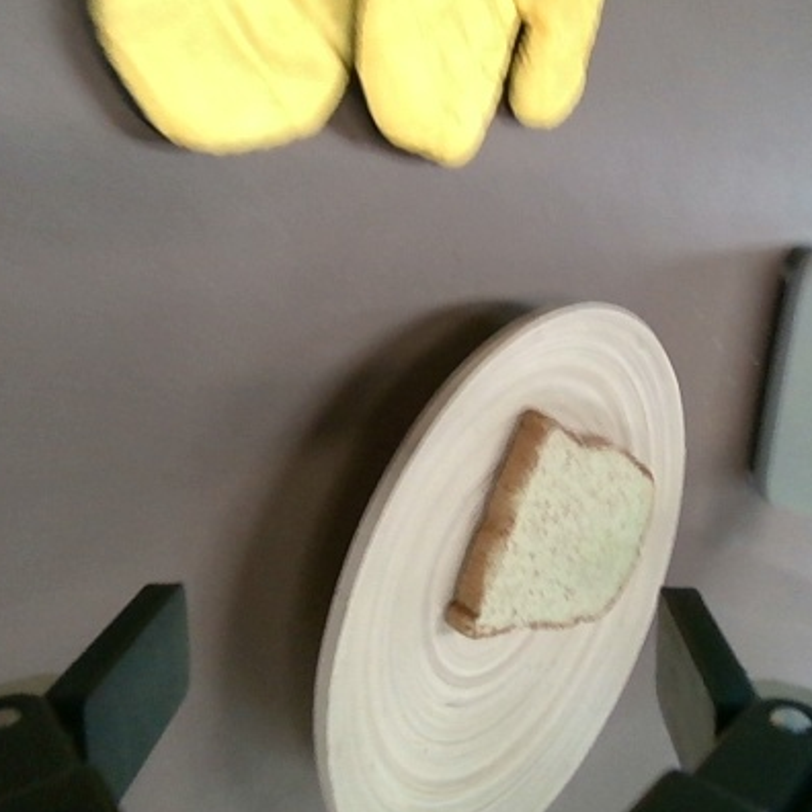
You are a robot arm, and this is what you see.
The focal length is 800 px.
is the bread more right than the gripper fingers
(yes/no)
Yes.
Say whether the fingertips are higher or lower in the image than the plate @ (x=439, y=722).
Higher.
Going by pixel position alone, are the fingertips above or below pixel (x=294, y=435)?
Below.
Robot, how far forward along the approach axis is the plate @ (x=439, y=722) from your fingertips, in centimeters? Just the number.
19.1
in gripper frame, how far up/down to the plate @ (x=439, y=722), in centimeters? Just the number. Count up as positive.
-13.6
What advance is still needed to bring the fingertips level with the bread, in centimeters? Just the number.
21.2
